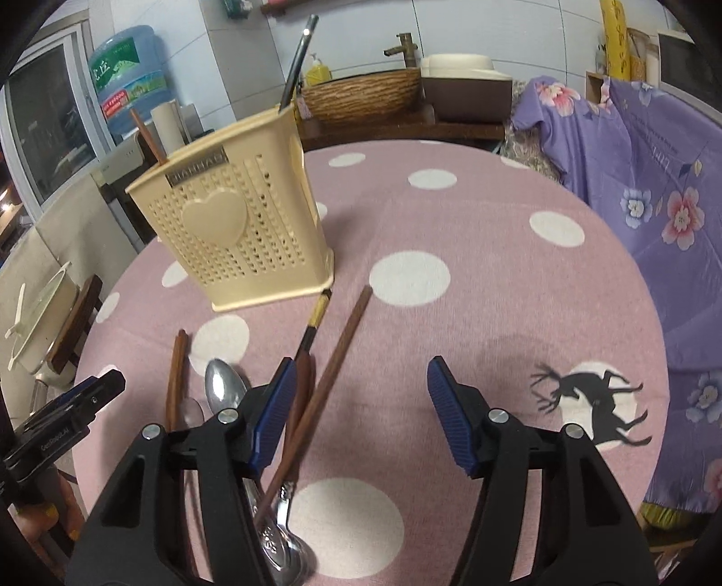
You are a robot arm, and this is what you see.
* **depth reading for the point at x=354, y=327:** 213 mm
* **the point at x=435, y=152 distance from viewpoint:** 442 mm
* **the point at x=408, y=72 camera distance:** 583 mm
* **nearer item, the point at x=395, y=302 vs the point at x=290, y=117:** The point at x=290, y=117
* **d(the point at x=354, y=327, the point at x=408, y=72):** 746 mm
* **true distance the point at x=290, y=117 to the point at x=496, y=297:** 212 mm
* **the point at x=435, y=152–the point at x=395, y=302 distance:** 354 mm
